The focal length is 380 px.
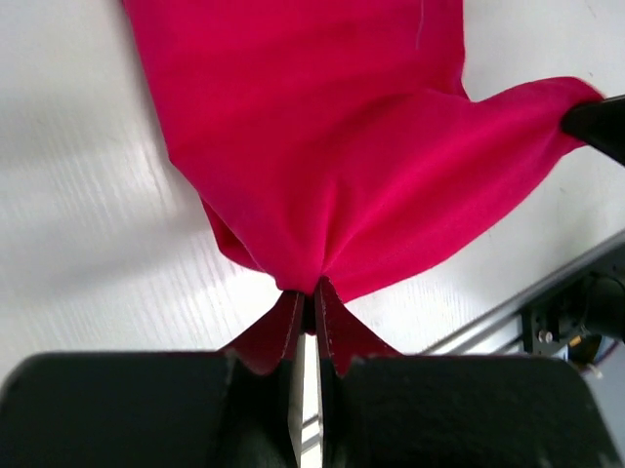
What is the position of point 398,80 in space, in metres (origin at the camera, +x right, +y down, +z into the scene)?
(0.055, -0.104, 0.248)

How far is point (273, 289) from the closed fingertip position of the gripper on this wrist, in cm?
9.6

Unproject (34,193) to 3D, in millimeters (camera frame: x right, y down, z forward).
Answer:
(-129, -21, 174)

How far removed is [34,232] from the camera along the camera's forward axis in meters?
0.177

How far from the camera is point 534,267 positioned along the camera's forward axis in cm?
37.2

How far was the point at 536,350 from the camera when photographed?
1.259ft

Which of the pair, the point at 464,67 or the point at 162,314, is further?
the point at 464,67

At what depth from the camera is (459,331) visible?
13.18 inches

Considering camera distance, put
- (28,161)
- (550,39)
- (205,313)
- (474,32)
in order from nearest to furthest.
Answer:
(28,161)
(205,313)
(474,32)
(550,39)

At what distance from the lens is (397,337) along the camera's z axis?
0.987 feet

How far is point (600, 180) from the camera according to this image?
403mm

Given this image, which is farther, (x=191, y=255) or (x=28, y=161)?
(x=191, y=255)

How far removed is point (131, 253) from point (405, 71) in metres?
0.202

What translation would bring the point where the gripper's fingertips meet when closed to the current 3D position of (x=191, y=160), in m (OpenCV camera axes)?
(-0.060, -0.057, 0.043)

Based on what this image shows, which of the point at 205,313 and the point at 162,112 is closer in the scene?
the point at 162,112

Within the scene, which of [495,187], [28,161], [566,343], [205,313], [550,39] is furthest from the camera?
[566,343]

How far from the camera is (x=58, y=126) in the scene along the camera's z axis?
0.174 meters

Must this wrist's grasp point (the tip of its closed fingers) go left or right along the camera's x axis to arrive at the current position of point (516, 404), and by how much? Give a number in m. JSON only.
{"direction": "right", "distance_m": 0.018}

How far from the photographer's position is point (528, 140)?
19.9 cm

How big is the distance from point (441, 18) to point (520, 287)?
0.820 ft

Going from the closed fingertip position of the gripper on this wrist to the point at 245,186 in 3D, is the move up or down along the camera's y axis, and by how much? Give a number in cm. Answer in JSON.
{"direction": "up", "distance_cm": 4.3}

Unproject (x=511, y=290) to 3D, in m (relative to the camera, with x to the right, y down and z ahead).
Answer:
(0.186, 0.047, 0.360)

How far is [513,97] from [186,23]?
0.165 metres

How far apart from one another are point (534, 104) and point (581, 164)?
0.245 metres

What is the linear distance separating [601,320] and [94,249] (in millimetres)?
449

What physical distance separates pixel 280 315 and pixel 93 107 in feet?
0.489

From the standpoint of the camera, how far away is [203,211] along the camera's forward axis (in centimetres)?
21.2
